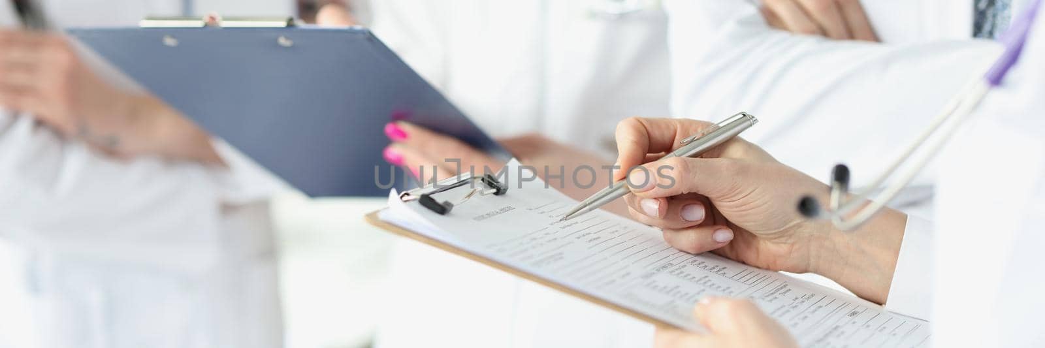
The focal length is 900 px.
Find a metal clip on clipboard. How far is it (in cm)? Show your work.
Location: (217, 21)
Endpoints: (138, 23), (295, 23)
Apparent size = 295 - 138 = 157 px
Real size ≈ 12.4 cm
Distance = focal length · real size / apparent size = 900 · 12.4 / 157 = 71.1 cm
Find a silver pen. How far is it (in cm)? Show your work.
Location: (687, 149)
Endpoints: (562, 221), (754, 116)
Apparent size = √((754 - 562)² + (221 - 116)²) = 219 px
Real size ≈ 14.0 cm
Distance = focal length · real size / apparent size = 900 · 14.0 / 219 = 57.5 cm
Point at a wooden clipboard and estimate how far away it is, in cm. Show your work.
Location: (510, 269)
Endpoints: (366, 217), (676, 326)
Apparent size = √((676 - 366)² + (326 - 217)²) = 329 px
Real size ≈ 18.1 cm
Distance = focal length · real size / apparent size = 900 · 18.1 / 329 = 49.5 cm
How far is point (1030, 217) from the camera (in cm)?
39.9
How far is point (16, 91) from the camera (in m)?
1.033
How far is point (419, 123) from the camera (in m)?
0.794
